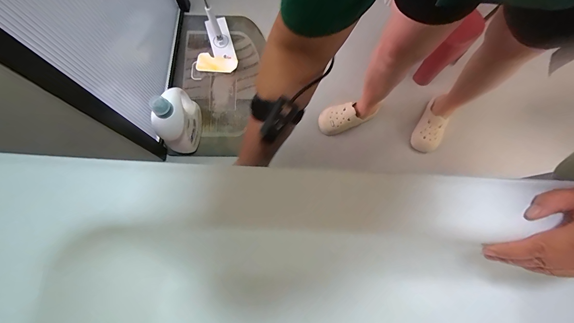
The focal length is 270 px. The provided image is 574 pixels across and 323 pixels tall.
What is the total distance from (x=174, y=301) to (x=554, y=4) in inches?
26.37

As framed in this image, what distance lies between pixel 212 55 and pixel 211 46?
0.154 ft

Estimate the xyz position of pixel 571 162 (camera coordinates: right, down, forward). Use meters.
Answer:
(0.512, 0.001, 0.485)

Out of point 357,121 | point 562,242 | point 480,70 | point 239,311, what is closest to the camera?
point 562,242

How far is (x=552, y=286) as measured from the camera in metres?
0.373

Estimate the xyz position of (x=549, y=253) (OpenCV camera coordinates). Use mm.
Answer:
(269, 95, 276)

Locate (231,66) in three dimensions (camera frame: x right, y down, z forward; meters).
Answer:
(-0.247, -0.421, 1.189)

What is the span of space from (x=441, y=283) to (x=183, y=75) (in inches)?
47.02

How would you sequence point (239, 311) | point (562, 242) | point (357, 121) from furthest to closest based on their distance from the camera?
1. point (357, 121)
2. point (239, 311)
3. point (562, 242)

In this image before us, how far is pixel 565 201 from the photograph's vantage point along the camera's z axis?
10.97 inches

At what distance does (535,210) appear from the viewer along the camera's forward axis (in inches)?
11.42

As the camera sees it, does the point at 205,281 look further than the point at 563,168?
No

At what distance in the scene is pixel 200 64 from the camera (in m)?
1.188

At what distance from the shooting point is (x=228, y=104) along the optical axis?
1.173 metres

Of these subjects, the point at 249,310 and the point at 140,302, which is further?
the point at 249,310

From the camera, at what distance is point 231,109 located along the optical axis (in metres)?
1.159

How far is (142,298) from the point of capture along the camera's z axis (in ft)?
1.188

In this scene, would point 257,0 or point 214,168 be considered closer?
point 214,168

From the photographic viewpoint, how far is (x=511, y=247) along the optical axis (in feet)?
0.975

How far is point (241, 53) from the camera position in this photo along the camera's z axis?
1216 mm

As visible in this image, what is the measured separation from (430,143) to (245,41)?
929 mm

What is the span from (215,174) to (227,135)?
0.856 metres

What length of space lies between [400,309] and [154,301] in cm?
36.7
